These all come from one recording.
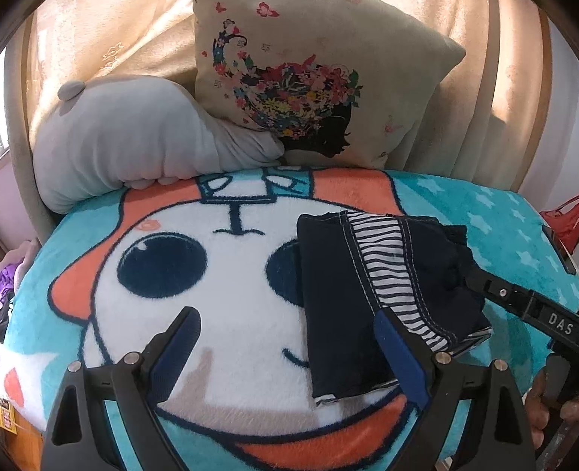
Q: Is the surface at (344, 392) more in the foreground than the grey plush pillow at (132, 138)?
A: Yes
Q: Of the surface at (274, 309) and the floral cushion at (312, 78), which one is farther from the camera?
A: The floral cushion at (312, 78)
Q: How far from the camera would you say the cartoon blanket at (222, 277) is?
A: 201 millimetres
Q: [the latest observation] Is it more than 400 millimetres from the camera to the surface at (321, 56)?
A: No
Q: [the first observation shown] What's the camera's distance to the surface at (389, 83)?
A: 225 millimetres
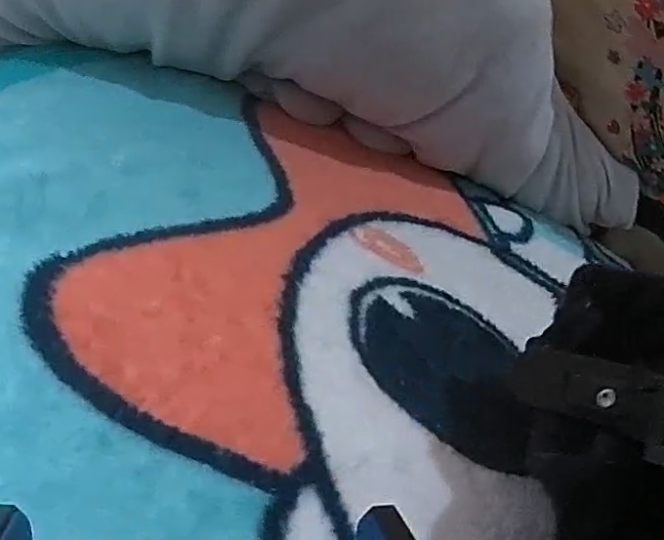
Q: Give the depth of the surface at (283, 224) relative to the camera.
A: 257 millimetres
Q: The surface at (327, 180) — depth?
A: 304 millimetres
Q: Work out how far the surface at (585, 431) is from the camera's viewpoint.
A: 163 millimetres
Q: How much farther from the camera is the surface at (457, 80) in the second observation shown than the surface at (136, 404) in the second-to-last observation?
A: 254 millimetres
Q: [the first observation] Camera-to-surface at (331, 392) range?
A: 111 millimetres
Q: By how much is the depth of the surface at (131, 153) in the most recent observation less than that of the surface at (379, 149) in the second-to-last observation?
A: 87 millimetres
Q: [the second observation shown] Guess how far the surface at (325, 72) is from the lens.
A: 301 millimetres
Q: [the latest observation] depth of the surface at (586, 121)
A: 358 millimetres
